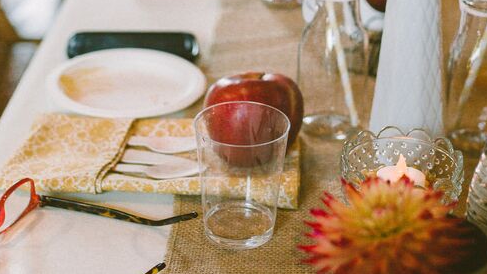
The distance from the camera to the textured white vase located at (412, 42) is 51.2 inches.
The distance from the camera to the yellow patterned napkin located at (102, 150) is 53.5 inches.
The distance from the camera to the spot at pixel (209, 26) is 66.9 inches.
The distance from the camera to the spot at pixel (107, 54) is 61.3 inches.
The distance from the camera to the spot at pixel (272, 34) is 66.4 inches.
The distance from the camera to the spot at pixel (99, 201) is 51.8 inches.
